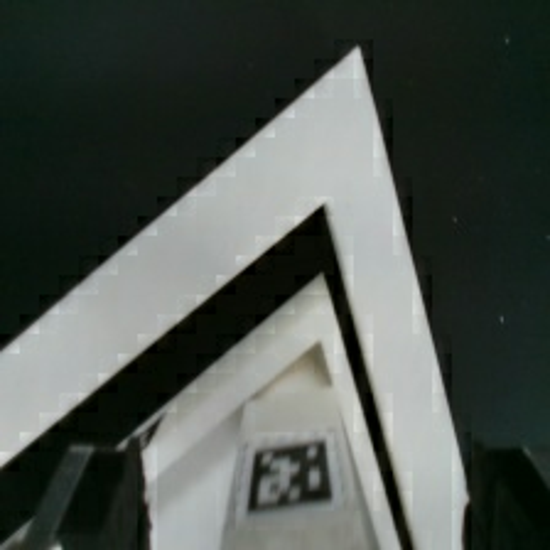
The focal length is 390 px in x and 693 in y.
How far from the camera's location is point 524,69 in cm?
14.7

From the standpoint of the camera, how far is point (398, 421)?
0.429 feet

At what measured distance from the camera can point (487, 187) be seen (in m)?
0.151

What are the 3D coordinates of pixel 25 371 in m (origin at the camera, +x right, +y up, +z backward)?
(-0.087, -0.020, -0.134)

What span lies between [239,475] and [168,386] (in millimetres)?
71

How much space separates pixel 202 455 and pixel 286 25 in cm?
10.3

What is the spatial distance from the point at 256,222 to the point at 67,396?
0.074 meters

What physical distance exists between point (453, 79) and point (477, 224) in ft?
0.109

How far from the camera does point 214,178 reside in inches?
4.96

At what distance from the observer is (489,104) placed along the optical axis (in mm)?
148

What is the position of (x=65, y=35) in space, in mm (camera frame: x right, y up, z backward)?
(-83, 51, -151)

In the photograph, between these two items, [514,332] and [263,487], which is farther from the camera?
[514,332]

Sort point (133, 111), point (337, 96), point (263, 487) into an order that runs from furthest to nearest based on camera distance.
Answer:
point (133, 111)
point (337, 96)
point (263, 487)

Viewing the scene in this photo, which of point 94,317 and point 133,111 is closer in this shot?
point 94,317

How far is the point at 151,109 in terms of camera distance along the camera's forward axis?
15.3 centimetres

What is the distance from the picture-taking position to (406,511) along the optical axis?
0.443ft

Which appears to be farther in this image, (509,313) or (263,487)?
(509,313)

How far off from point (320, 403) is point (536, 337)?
9.7 cm

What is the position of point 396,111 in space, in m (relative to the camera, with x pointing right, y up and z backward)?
(0.045, 0.034, -0.150)

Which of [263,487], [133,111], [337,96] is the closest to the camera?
[263,487]

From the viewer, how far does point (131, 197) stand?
0.512 ft

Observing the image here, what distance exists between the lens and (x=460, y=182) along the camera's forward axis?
0.152 m
